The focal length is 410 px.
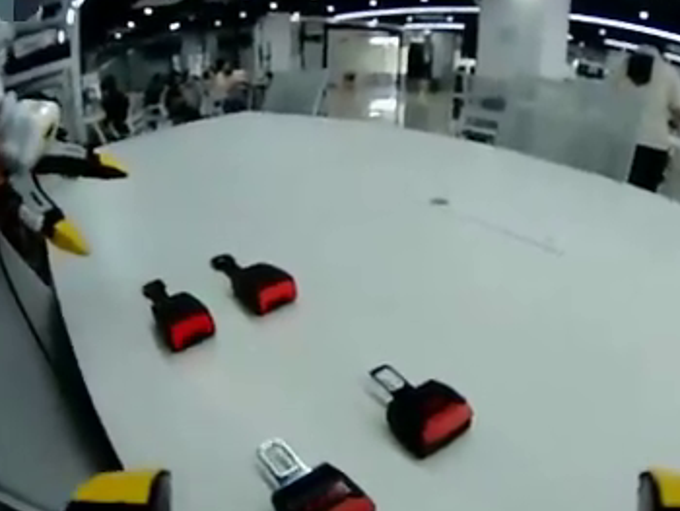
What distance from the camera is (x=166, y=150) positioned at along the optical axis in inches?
51.22

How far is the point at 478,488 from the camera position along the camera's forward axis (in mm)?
229

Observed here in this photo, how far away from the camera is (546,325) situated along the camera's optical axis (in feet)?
1.262

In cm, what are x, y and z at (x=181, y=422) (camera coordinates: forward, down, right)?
(29.0, 12.8, -12.9)

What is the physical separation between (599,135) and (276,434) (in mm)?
1164

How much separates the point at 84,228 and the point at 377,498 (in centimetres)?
73.3

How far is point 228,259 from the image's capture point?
521 millimetres

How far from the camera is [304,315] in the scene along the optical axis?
1.365 ft

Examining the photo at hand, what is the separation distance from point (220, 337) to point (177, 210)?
42.4 centimetres

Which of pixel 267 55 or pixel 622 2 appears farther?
pixel 267 55

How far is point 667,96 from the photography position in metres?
1.610

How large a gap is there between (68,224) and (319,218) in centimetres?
38.8

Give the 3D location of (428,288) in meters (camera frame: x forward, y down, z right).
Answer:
(0.457, 0.037, 0.100)

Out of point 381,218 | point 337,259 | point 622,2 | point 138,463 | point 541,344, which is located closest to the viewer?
point 138,463

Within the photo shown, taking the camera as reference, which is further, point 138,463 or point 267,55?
point 267,55

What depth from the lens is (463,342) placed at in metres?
0.367

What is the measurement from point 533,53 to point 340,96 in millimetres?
2803

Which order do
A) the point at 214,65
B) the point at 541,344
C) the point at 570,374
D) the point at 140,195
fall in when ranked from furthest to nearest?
the point at 214,65
the point at 140,195
the point at 541,344
the point at 570,374

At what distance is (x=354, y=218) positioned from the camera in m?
0.649

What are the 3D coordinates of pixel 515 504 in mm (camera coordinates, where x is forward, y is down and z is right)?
(213, 161, 112)

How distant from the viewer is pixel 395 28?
5.790 metres

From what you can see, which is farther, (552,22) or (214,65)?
(214,65)

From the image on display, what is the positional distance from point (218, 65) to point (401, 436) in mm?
7276
